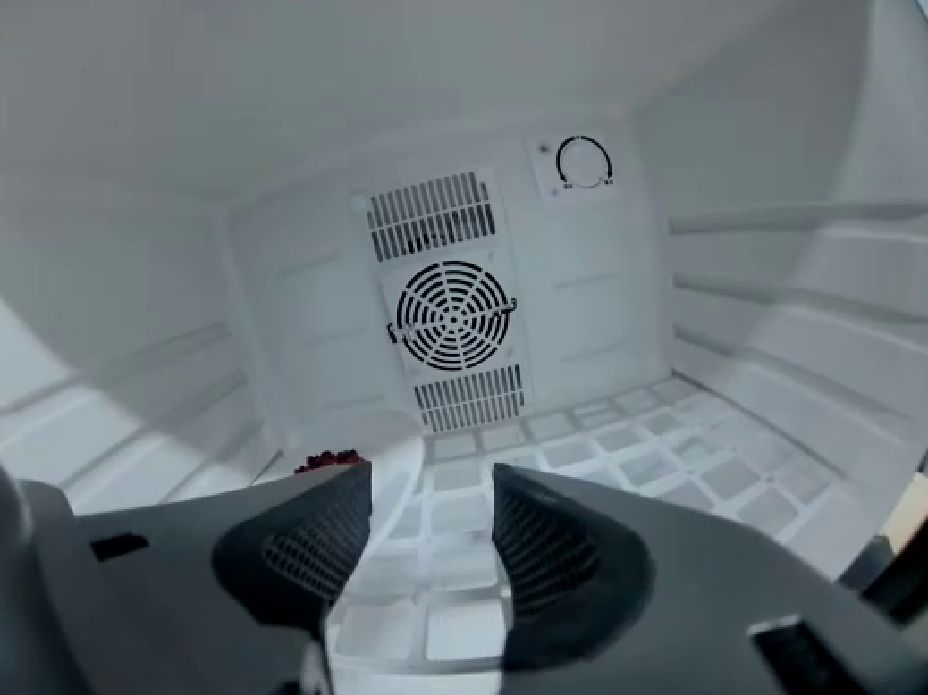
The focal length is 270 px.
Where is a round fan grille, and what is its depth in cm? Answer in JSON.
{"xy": [455, 311], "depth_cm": 19.0}
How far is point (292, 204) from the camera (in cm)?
17.9
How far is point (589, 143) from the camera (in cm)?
15.9
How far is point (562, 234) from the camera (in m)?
0.179
